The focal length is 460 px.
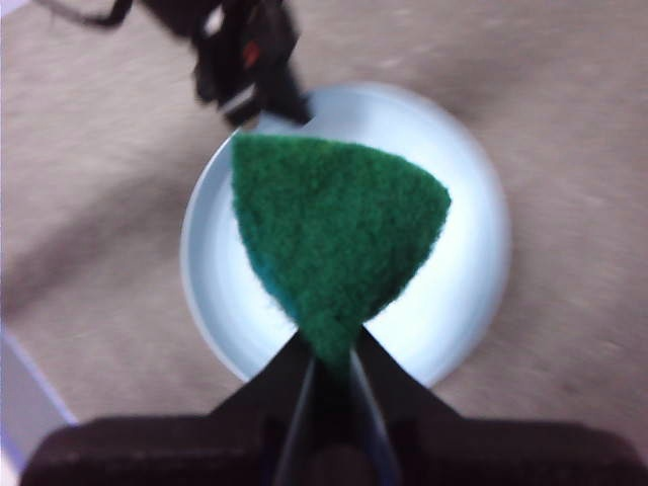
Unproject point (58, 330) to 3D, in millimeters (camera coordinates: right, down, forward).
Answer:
(-229, 74, 384)

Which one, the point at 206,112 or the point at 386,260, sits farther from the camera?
the point at 206,112

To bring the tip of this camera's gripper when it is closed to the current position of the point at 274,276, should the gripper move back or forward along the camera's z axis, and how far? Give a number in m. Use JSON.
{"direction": "back", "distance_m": 0.019}

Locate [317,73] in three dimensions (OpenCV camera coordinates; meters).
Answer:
(-0.016, -0.184, 0.500)

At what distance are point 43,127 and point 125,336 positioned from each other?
0.27m

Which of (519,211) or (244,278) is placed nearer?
(244,278)

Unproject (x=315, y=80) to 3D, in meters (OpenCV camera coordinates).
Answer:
(-0.018, -0.175, 0.495)

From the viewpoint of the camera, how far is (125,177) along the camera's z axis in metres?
0.45

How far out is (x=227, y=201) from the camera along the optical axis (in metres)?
0.39

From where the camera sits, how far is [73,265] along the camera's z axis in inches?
16.19

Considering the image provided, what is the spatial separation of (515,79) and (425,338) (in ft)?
0.97

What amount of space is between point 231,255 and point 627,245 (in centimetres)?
32.5

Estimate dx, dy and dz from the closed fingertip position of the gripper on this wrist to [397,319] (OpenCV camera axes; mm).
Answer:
(50, 34, 218)

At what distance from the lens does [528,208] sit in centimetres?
40.1

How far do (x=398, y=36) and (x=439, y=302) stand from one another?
1.055ft

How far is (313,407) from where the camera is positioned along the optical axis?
101mm

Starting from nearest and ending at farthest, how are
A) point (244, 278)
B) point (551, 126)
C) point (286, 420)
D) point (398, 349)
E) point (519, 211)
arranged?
point (286, 420)
point (398, 349)
point (244, 278)
point (519, 211)
point (551, 126)

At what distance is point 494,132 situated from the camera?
1.450 feet

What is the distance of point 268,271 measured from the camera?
115mm

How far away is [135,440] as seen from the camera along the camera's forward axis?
0.05 meters

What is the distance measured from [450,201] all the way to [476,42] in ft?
1.45

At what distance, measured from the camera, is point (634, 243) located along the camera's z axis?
377mm

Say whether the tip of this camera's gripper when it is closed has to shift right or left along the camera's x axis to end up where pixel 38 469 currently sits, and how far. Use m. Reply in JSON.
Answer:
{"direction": "left", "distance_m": 0.034}

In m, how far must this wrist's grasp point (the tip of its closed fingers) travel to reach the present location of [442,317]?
0.23

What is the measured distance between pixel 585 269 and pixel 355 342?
326 millimetres

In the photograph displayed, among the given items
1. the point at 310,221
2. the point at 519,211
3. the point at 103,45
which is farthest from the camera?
the point at 103,45

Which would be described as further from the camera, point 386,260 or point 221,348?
point 221,348
